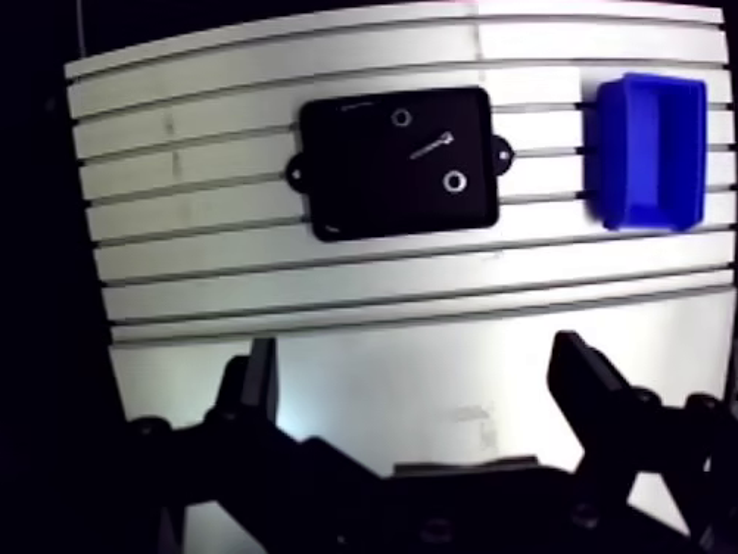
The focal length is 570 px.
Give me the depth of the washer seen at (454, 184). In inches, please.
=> approximately 23.4 in
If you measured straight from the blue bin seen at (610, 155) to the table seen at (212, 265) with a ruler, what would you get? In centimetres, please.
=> approximately 45.9 cm
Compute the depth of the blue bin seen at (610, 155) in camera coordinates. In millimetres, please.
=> approximately 562 mm
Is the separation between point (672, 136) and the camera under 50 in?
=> yes
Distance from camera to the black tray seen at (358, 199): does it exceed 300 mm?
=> yes
